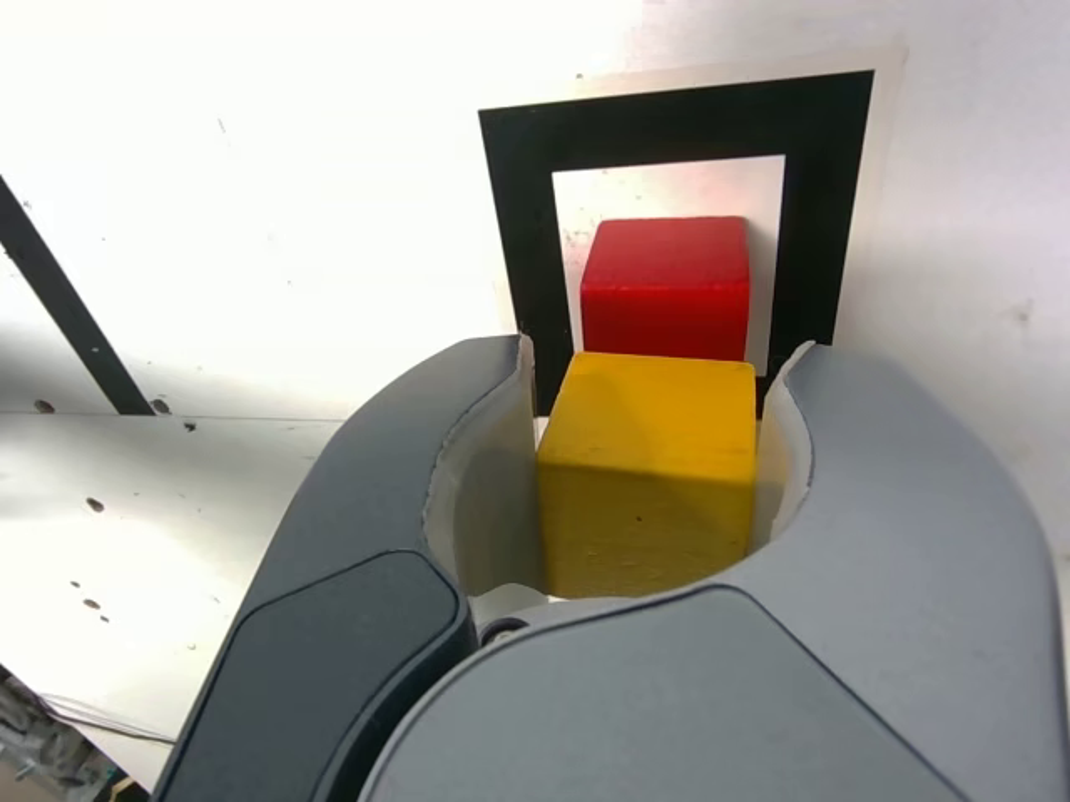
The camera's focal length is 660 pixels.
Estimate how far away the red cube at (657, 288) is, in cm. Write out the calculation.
Actual size ≈ 4.0 cm
Edges: (580, 288), (751, 288)
Size in the image = 751 − 580 = 171 px
Depth = focal length × actual size / size in the image = 660 × 4.0 / 171 = 15.4 cm
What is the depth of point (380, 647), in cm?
6.6
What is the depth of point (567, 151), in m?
0.177
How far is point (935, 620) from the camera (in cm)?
5.9
